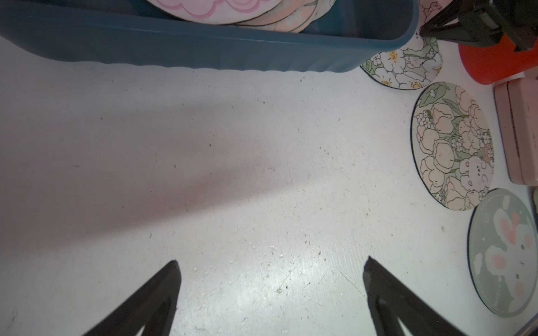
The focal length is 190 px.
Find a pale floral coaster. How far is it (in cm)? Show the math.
Pixel: (451, 135)
Endpoints: (440, 82), (463, 209)
Size in pixels = sqrt((463 - 440)^2 + (209 - 82)^2) = 129 px
Actual size: about 18.0 cm
Distance = focal length * actual size / size in pixels = 190 * 18.0 / 129 = 26.5 cm
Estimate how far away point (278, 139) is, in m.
0.202
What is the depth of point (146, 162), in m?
0.164
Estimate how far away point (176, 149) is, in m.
0.172
